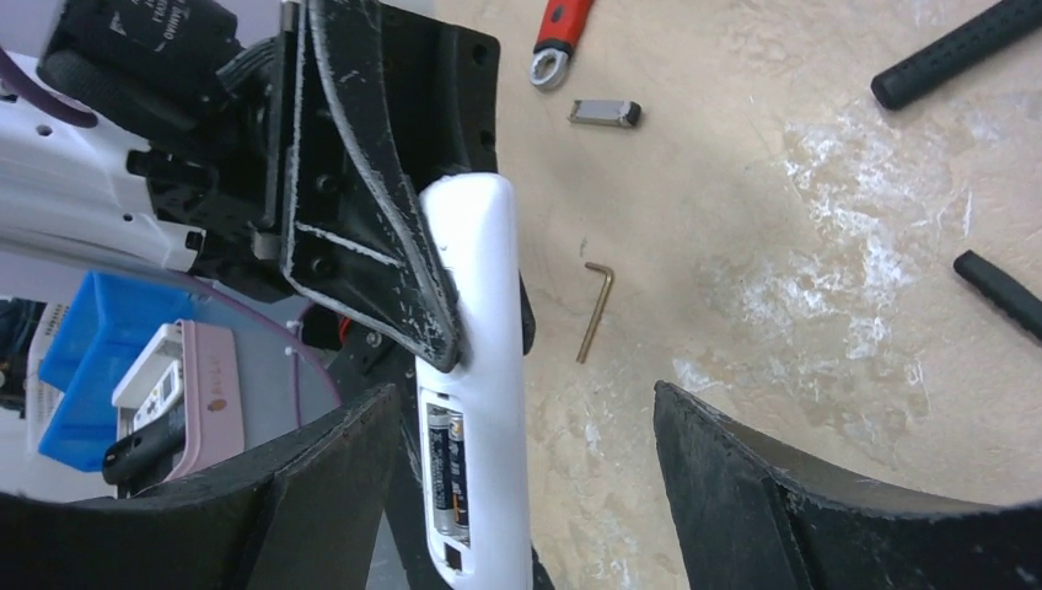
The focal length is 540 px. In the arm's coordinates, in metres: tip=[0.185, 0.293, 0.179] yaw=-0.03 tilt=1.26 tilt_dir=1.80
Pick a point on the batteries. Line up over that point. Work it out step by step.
Batteries: at (449, 473)
Spot straight below the gripper: (727, 439)
Gap right in the image ≈ -0.040 m
Gap up in the image ≈ -0.019 m
Image right, in the arm's axes = (cos(yaw), sin(yaw)) = (cos(-0.03), sin(-0.03)) = (1.000, -0.030)
Image up, in the arm's axes = (-sin(yaw), cos(yaw)) = (0.030, 1.000)
Move = gap right * image right + gap up * image up = -0.040 * (1.000, -0.030) + (-0.019) * (0.030, 1.000) = (-0.041, -0.018) m
Target = tip + move = (0.185, 0.293) + (-0.041, -0.018) = (0.144, 0.275) m
Distance to move = sqrt((-0.041)^2 + (-0.018)^2) = 0.045 m
Lined up already (within 0.02 m)? 0.045 >= 0.02, so no
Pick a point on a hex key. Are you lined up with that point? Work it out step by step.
Hex key: at (597, 311)
Spot straight below the gripper: (727, 439)
Gap right in the image ≈ -0.067 m
Gap up in the image ≈ 0.081 m
Image right, in the arm's axes = (cos(yaw), sin(yaw)) = (cos(-0.03), sin(-0.03)) = (1.000, -0.030)
Image up, in the arm's axes = (-sin(yaw), cos(yaw)) = (0.030, 1.000)
Move = gap right * image right + gap up * image up = -0.067 * (1.000, -0.030) + 0.081 * (0.030, 1.000) = (-0.065, 0.083) m
Target = tip + move = (0.185, 0.293) + (-0.065, 0.083) = (0.120, 0.376) m
Distance to move = sqrt((-0.065)^2 + 0.083^2) = 0.105 m
Lined up (within 0.02 m)? 0.105 >= 0.02, so no
